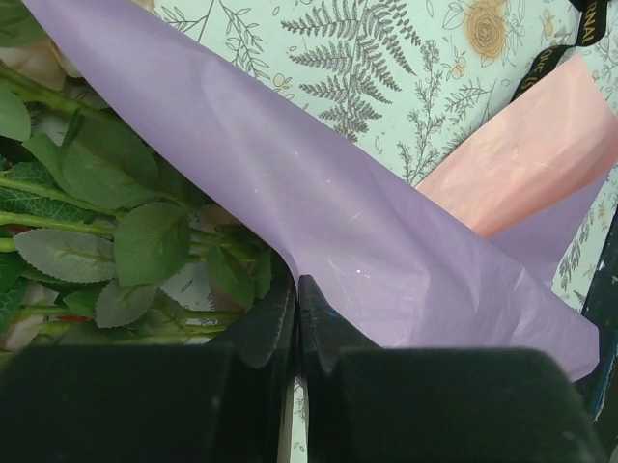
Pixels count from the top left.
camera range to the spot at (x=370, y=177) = 179 mm.
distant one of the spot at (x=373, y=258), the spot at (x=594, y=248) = The spot at (x=594, y=248).
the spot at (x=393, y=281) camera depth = 173 mm.
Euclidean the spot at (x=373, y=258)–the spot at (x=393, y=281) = 16 mm.
